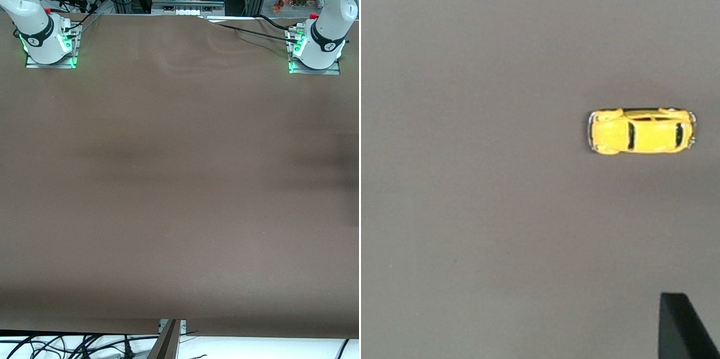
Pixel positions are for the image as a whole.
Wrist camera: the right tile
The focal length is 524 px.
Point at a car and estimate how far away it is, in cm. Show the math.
Location: (641, 131)
Opposite edges: (588, 131), (695, 131)
Apparent size = 695 − 588 = 107 px
Physical size ≈ 11.1 cm
Depth = focal length × physical size ÷ apparent size = 524 × 11.1 ÷ 107 = 54.4 cm
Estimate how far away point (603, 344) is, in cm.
62.6
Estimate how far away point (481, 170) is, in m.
0.57
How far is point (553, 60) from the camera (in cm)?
54.7
